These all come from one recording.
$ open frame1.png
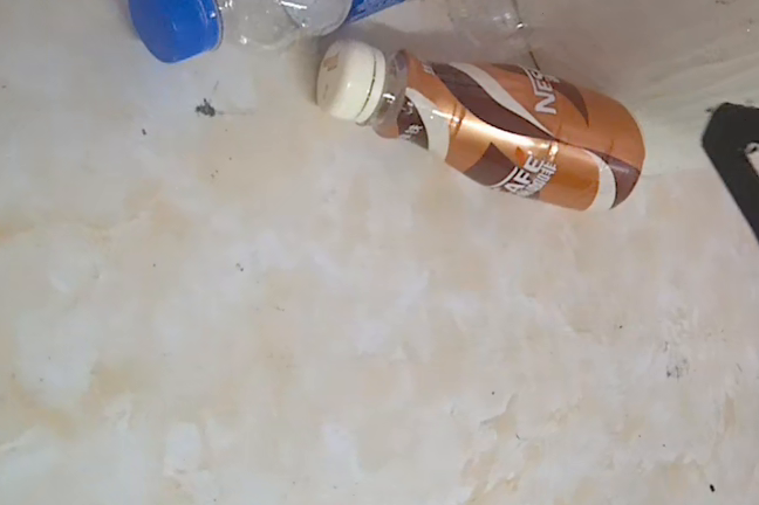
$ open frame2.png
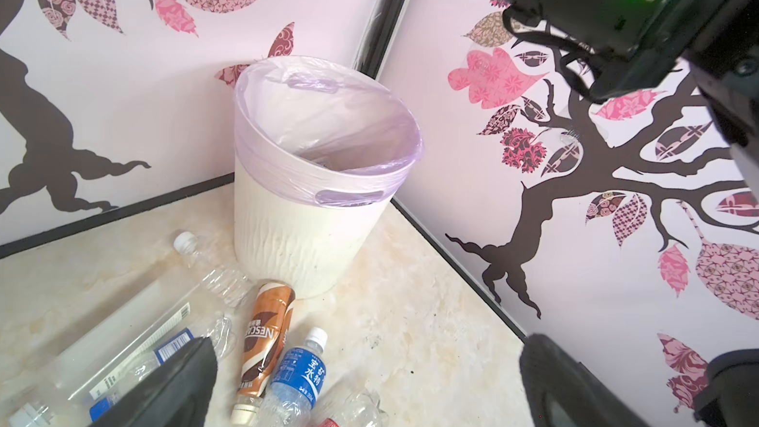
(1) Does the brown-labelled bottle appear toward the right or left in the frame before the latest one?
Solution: right
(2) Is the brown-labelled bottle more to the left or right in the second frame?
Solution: left
